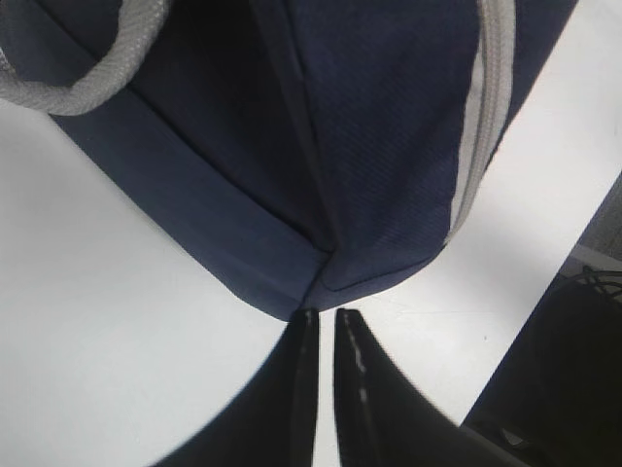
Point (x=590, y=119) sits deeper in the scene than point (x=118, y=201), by six centimetres.
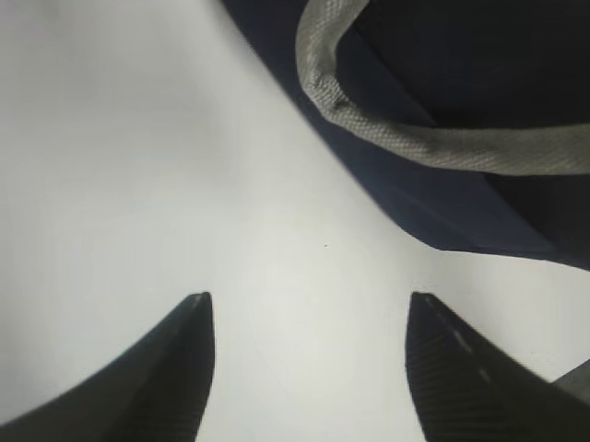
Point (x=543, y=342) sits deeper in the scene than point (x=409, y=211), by nine centimetres.
